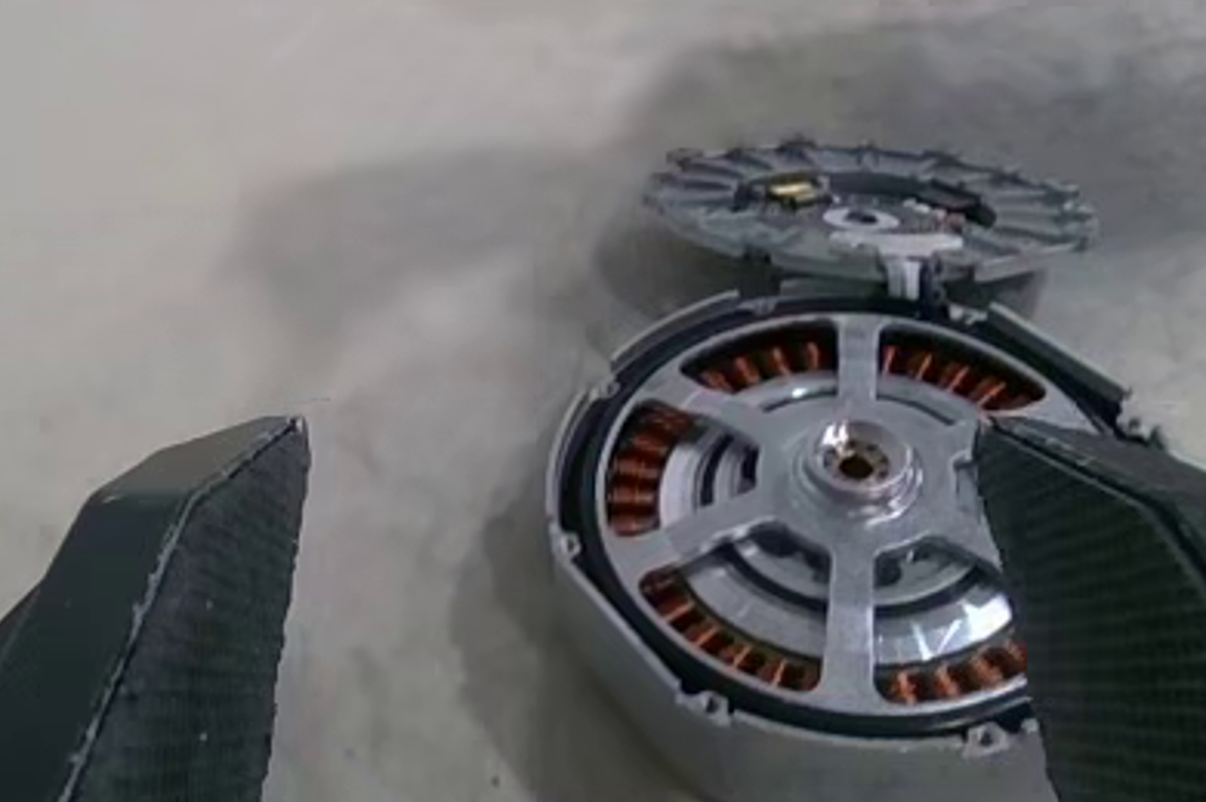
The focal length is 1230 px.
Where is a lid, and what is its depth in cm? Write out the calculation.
Position in the image: (886, 214)
Edge pixels: (645, 198), (1094, 237)
Span in pixels = sqrt((1094 - 645)^2 + (237 - 198)^2) = 451 px
Actual span: about 8.7 cm
Distance from the camera = focal length * actual span / span in pixels = 1230 * 8.7 / 451 = 23.7 cm
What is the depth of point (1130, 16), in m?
0.339
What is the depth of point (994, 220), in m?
0.237
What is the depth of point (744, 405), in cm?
19.1
